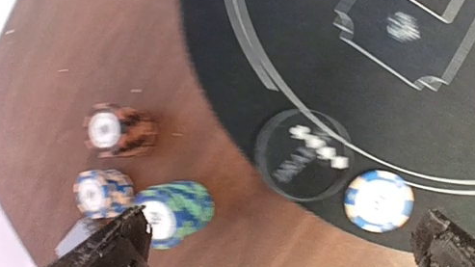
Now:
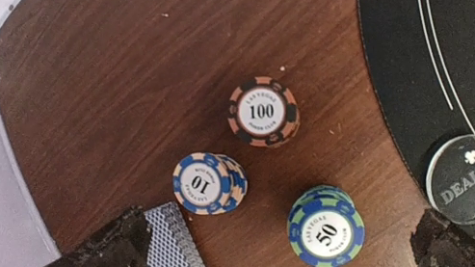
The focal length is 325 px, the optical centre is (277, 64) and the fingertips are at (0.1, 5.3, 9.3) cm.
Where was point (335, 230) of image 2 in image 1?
[161, 216]
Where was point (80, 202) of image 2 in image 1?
[44, 230]
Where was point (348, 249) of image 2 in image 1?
[175, 231]
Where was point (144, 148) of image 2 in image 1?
[68, 177]
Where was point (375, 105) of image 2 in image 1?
[205, 103]
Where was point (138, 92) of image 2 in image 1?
[57, 134]
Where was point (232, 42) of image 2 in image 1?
[102, 79]
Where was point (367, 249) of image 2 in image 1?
[229, 232]
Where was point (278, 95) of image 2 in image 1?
[113, 114]
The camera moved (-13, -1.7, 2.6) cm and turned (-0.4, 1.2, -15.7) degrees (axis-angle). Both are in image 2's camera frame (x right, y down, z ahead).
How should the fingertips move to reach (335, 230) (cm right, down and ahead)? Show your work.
Match in image 1: (161, 216)
Lens distortion: too large to triangulate
Estimated depth: about 15.3 cm
Right of the camera: about 3.0 cm
Down from the camera: about 8.7 cm
From the fingertips = (right, down, depth) - fingertips = (3.0, 8.7, 15.3) - (0.1, 5.3, 9.3) = (2.9, 3.4, 6.0) cm
Between the fingers? no
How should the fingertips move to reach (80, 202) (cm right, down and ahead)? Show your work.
Match in image 1: (44, 230)
Lens distortion: too large to triangulate
Estimated depth: about 23.5 cm
Right of the camera: about -17.6 cm
Down from the camera: about 12.3 cm
From the fingertips = (right, down, depth) - fingertips = (-17.6, 12.3, 23.5) - (0.1, 5.3, 9.3) = (-17.7, 7.0, 14.2) cm
Between the fingers? no
